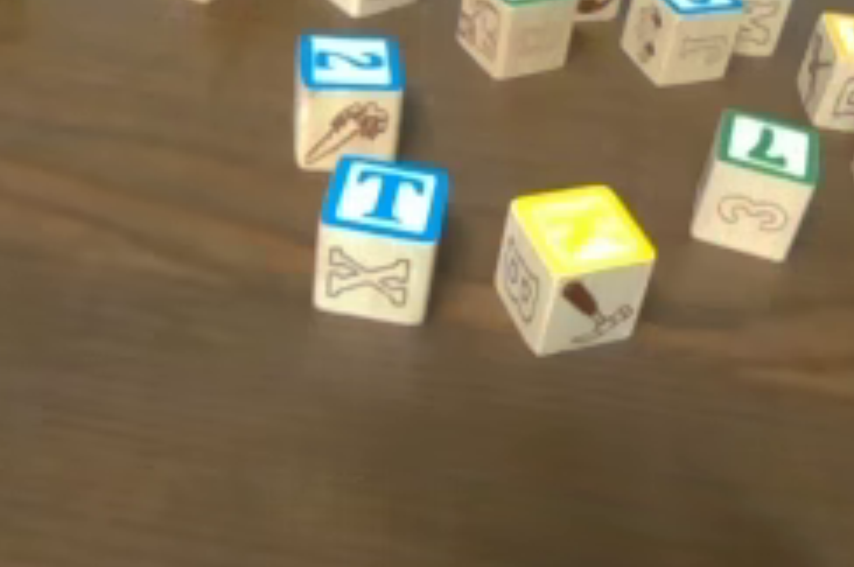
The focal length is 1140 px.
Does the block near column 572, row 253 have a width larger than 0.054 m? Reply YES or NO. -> NO
